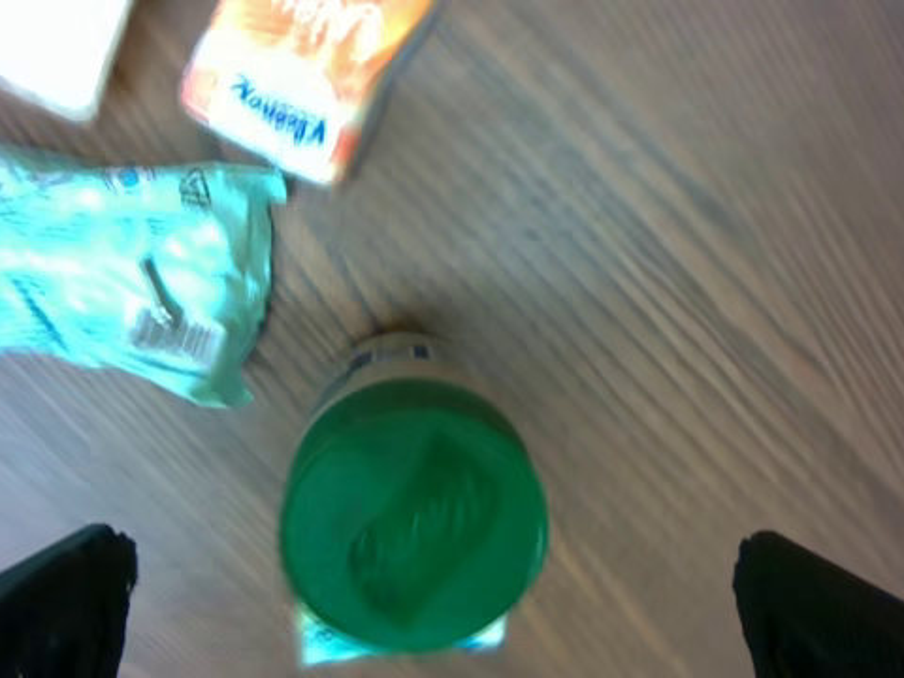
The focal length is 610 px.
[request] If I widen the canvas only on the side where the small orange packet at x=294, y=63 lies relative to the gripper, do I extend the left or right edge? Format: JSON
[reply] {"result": "left"}
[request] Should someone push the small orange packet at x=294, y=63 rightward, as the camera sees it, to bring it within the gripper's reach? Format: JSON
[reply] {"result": "yes"}
